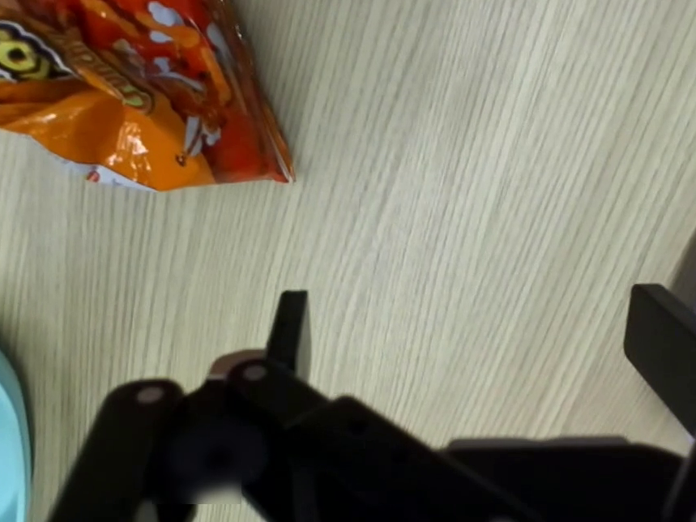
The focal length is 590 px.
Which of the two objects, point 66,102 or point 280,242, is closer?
point 66,102

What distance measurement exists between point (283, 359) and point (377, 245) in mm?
167

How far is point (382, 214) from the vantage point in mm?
281

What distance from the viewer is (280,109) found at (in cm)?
25.9

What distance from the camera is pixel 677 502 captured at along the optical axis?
75 mm

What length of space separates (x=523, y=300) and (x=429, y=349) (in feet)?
0.181

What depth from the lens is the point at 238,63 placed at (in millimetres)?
230

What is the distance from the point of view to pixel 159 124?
0.203 m

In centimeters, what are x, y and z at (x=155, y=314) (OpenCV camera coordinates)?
(-9.7, 2.7, 30.2)

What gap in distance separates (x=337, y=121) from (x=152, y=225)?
10.0 centimetres

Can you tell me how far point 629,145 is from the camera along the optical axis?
27.0cm

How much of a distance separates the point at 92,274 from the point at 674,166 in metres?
0.281

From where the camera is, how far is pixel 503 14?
0.805 ft

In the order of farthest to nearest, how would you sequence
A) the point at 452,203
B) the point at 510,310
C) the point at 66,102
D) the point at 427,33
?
the point at 510,310, the point at 452,203, the point at 427,33, the point at 66,102

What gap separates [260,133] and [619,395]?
0.800ft

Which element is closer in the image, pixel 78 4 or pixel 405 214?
pixel 78 4

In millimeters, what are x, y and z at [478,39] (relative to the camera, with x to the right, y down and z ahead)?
(55, -94, 249)

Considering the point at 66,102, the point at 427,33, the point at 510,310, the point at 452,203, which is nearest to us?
the point at 66,102

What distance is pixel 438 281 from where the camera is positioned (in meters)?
0.297

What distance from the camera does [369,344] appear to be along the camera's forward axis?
312 millimetres

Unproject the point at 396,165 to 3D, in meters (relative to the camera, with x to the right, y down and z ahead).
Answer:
(0.022, -0.044, 0.272)

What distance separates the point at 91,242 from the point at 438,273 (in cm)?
16.8
